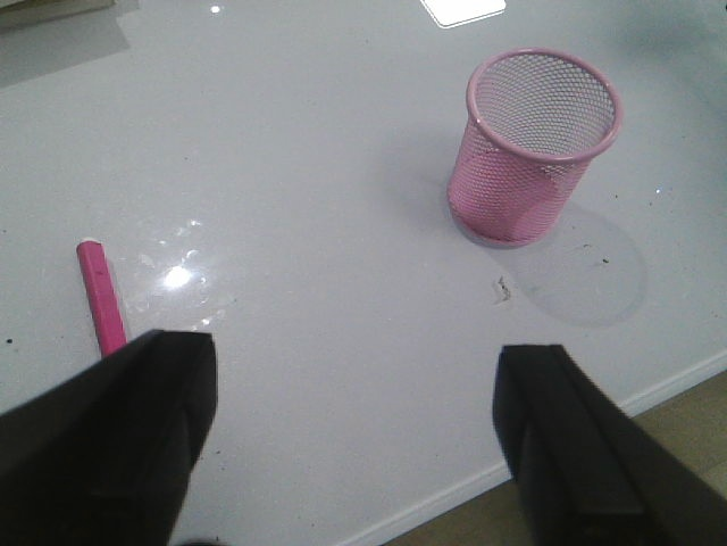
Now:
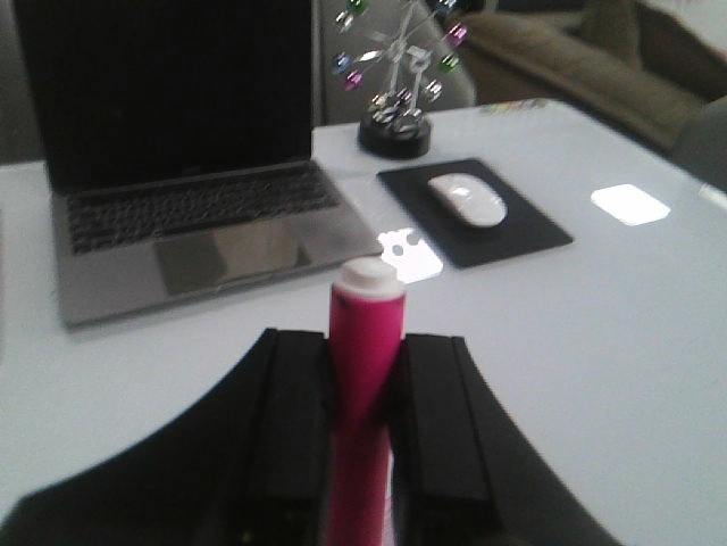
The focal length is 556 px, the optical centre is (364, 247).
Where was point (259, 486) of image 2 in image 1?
on the gripper
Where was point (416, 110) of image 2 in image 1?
out of view
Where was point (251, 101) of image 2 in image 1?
out of view
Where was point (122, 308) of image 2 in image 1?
out of view
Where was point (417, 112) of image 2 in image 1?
out of view
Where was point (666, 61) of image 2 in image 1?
out of view
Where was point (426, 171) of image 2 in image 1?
out of view
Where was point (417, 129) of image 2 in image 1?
out of view
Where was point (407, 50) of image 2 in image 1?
out of view
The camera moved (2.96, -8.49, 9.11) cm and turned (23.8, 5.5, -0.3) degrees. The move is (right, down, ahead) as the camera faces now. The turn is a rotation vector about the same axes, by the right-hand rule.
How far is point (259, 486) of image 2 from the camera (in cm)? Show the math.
Match in image 1: it moves with the camera, so can't triangulate
Depth by eye ≈ 7.5 cm
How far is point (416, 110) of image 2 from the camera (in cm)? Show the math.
Match in image 1: out of view, so can't triangulate
Depth by eye ≈ 77.3 cm
